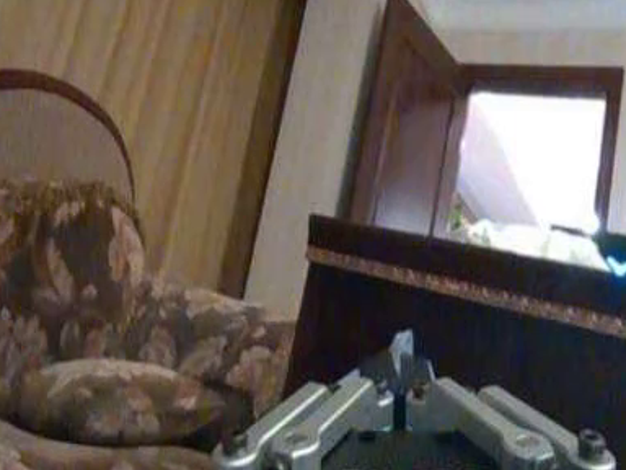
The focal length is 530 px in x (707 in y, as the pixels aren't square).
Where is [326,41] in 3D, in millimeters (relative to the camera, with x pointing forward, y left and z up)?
(2974, -82, 823)

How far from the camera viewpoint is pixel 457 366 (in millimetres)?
583

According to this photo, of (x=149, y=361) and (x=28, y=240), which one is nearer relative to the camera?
(x=28, y=240)

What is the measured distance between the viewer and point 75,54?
2.401 metres

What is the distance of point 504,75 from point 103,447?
9.144 ft

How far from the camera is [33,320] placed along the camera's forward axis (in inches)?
54.36

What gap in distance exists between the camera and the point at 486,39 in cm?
322.5

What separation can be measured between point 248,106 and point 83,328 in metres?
2.030

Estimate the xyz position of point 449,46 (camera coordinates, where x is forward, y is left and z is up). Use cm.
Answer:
(336.6, -89.4, 92.8)

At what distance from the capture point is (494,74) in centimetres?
315.4

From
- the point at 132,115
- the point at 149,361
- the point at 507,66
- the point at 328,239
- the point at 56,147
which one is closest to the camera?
the point at 328,239

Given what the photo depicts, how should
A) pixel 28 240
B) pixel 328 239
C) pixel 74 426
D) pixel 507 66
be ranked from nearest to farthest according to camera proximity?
pixel 328 239 < pixel 74 426 < pixel 28 240 < pixel 507 66

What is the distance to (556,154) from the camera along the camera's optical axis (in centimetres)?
298.4

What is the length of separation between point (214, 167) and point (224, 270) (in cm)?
49.9

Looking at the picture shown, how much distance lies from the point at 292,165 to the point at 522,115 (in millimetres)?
1426

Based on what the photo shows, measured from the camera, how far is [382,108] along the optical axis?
2.719 m

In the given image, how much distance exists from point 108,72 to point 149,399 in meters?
1.725

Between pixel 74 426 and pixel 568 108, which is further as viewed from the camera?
pixel 568 108

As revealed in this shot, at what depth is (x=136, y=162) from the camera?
2759mm

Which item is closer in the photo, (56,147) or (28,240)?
(28,240)

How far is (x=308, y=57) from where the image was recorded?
3024 mm

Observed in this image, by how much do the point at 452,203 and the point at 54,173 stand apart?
7.737 feet

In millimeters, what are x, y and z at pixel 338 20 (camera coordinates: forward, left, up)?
(2954, -146, 911)
